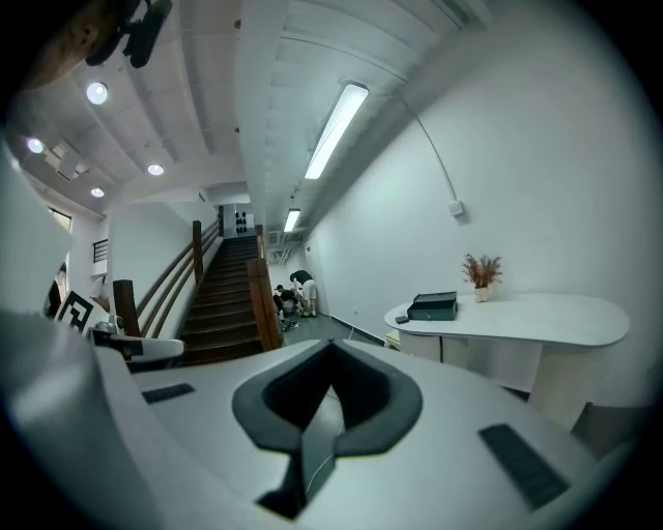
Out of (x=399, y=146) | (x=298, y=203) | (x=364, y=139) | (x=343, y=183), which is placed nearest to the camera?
(x=399, y=146)

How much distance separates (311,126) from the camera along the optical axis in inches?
50.74

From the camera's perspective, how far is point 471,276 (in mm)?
704

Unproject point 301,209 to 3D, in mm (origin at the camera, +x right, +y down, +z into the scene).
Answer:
(-626, -1180, 3261)

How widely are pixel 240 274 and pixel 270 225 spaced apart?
1.479 meters

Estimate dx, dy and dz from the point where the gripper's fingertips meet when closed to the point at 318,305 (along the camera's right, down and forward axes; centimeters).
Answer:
(-32.2, 108.4, 399.5)

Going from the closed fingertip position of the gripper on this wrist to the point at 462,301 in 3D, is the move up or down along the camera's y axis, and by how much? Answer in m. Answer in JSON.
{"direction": "down", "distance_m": 0.175}

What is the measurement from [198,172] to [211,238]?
2635mm

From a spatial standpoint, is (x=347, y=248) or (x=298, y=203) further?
(x=298, y=203)

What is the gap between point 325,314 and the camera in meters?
3.673

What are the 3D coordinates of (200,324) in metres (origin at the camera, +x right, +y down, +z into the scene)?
(-1.762, 0.824, 1.668)

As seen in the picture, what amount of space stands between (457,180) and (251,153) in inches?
69.10

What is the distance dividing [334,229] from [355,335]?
1772mm

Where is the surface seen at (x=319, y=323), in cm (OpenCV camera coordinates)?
(-23.8, 127.6, 319.5)

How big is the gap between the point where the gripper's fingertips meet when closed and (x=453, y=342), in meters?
0.712

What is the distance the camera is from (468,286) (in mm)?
831

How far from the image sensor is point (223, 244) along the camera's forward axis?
160.94 inches

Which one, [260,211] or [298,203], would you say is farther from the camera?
[298,203]

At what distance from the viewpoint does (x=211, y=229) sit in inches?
141.34

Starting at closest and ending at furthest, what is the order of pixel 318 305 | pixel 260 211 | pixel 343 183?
1. pixel 343 183
2. pixel 260 211
3. pixel 318 305

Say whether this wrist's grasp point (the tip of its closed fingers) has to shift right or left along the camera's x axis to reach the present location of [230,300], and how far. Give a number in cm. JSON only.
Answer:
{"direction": "left", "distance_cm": 156.8}

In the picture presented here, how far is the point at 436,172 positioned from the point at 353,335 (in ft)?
7.585

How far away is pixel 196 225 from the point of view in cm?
259.5

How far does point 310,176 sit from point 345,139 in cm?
62.5

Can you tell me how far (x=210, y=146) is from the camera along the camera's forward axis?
3410 mm

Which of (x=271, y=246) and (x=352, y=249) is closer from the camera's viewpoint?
(x=352, y=249)

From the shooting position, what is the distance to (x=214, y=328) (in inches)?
64.71
